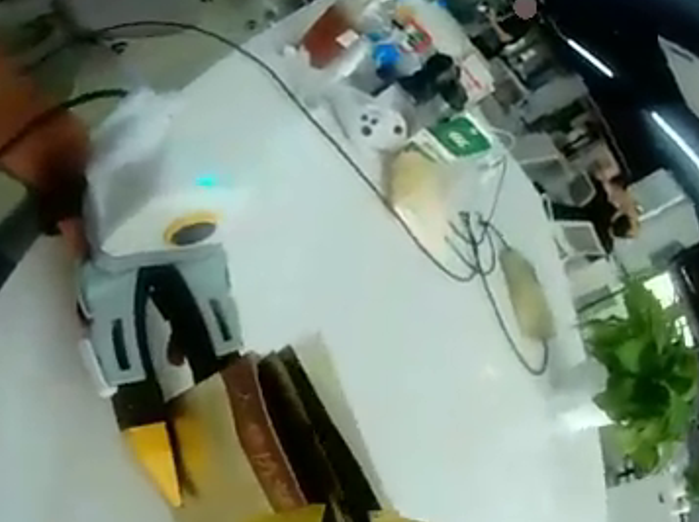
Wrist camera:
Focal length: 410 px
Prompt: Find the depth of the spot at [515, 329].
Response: 0.728 m or so.

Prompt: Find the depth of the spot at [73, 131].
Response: 0.228 m or so.

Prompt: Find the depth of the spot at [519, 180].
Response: 1.438 m or so.

